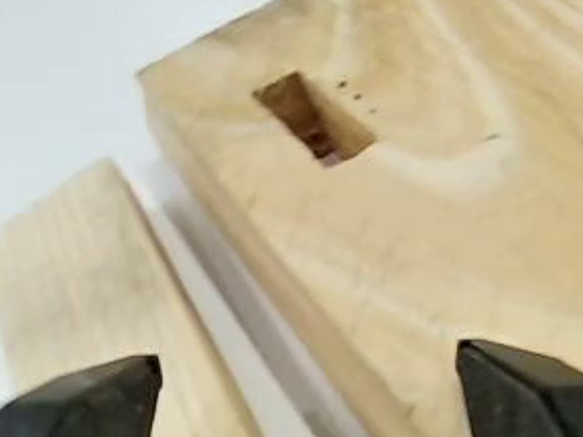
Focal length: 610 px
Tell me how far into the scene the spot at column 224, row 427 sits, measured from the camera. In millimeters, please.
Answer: Approximately 115 mm.
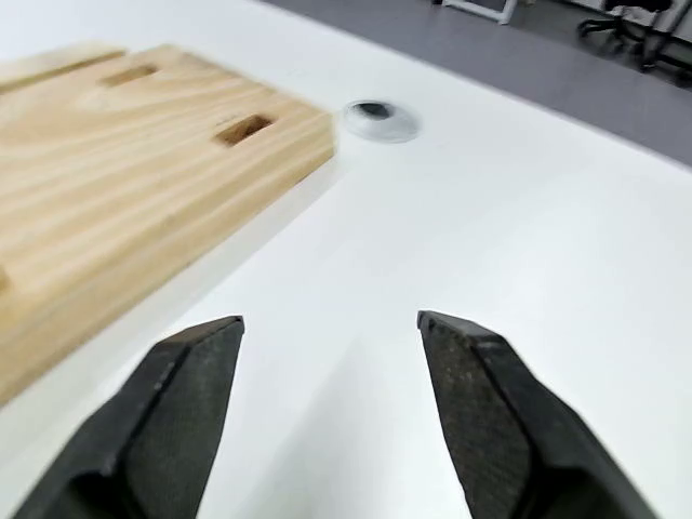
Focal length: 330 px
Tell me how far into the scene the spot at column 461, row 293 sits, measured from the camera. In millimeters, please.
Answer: Approximately 187 mm.
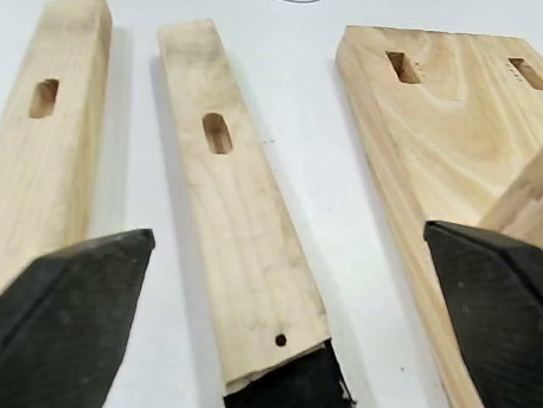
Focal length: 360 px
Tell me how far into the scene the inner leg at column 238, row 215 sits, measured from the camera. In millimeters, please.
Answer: Approximately 150 mm.
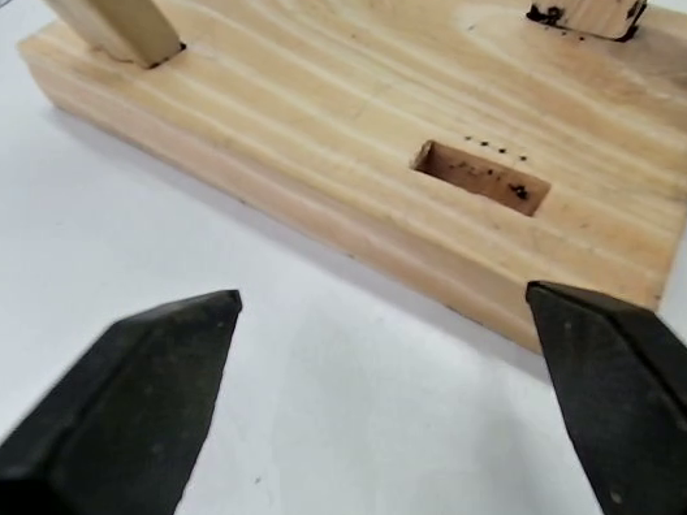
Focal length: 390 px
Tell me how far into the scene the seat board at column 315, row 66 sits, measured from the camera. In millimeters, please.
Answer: Approximately 168 mm.
